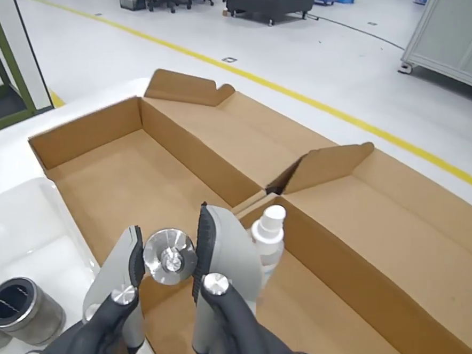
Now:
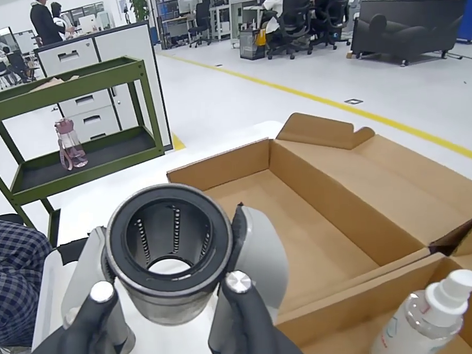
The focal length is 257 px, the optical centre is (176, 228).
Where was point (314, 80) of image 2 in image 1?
[195, 37]
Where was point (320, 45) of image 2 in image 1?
[198, 0]
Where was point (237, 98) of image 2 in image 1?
[120, 53]
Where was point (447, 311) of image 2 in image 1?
[268, 241]
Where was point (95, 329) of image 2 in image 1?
on the gripper
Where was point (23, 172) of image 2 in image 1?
out of view
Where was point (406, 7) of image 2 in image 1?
out of view
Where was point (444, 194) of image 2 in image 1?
[288, 142]
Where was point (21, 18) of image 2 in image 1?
out of view
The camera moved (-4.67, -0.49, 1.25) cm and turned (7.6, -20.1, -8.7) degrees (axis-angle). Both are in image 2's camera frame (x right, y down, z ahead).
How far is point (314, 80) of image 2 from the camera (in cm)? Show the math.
Match in image 1: (195, 37)
Lens distortion: too large to triangulate
Depth by eye ≈ 265.9 cm
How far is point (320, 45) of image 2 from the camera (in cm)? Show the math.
Match in image 1: (198, 0)
Lens distortion: too large to triangulate
Depth by eye ≈ 364.4 cm
